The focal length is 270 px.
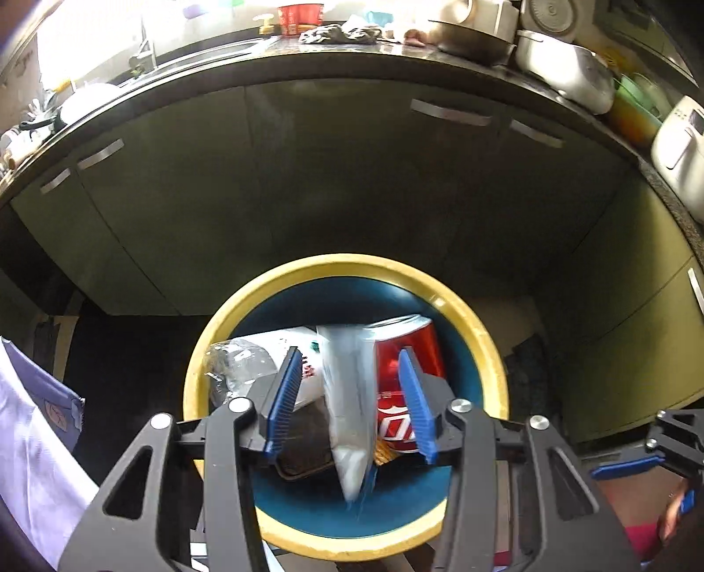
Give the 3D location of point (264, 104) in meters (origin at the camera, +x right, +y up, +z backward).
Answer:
(-0.123, 0.267, -0.312)

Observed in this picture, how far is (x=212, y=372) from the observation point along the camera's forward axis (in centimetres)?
17.2

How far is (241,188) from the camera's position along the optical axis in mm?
440

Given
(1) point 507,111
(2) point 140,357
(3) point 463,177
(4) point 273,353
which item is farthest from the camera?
(2) point 140,357

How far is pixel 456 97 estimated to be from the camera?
0.315 metres

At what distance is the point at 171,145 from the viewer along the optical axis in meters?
0.332

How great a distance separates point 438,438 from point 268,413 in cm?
5.2

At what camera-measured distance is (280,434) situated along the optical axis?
7.7 centimetres

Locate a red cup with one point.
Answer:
[299,17]

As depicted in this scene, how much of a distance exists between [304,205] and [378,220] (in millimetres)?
157

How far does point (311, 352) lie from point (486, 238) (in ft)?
1.990

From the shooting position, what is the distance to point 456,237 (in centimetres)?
61.4

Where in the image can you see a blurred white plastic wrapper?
[347, 396]

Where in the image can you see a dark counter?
(396,48)

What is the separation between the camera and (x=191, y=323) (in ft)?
2.799

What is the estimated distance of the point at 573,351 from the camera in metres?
0.668

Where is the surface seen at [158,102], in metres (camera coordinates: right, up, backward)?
(-0.291, 0.282, -0.258)

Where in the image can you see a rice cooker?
[567, 74]

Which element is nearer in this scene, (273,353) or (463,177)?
(273,353)

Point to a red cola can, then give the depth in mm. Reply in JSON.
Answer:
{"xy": [425, 347], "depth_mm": 202}

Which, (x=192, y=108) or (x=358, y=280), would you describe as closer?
(x=358, y=280)

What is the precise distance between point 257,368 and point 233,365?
0.019m

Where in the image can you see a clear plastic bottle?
(240,365)
